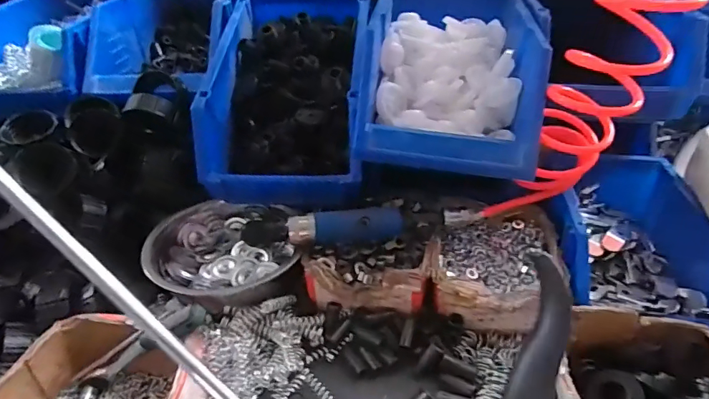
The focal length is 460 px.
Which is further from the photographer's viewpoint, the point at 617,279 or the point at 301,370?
the point at 617,279

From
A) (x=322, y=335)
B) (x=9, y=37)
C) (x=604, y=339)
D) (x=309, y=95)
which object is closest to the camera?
(x=604, y=339)

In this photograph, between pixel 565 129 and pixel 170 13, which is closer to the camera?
pixel 565 129

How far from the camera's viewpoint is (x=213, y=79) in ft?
1.885

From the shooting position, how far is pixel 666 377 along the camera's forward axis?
15.69 inches

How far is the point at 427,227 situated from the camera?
0.526 metres

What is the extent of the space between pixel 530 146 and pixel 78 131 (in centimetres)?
56.1

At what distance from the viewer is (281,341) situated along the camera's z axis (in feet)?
1.530

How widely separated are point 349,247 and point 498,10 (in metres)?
0.414

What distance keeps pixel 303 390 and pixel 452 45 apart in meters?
0.467

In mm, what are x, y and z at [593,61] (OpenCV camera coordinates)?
(241, -140, 459)

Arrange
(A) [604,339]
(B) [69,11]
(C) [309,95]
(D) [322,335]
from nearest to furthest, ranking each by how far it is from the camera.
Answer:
(A) [604,339] → (D) [322,335] → (C) [309,95] → (B) [69,11]

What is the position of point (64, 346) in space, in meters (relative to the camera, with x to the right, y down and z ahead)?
(-0.268, 0.136, 0.431)

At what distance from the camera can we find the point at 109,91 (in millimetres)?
678

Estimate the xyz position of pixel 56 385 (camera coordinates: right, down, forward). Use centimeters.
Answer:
(-27.5, 17.2, 43.0)

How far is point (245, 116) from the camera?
622mm

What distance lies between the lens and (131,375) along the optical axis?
46.3 centimetres

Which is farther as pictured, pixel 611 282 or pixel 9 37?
pixel 9 37

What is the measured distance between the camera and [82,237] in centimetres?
53.4

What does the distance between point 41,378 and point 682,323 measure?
0.574m

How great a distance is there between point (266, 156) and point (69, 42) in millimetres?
342

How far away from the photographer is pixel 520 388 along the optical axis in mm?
211

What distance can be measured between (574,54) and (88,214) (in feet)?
1.848
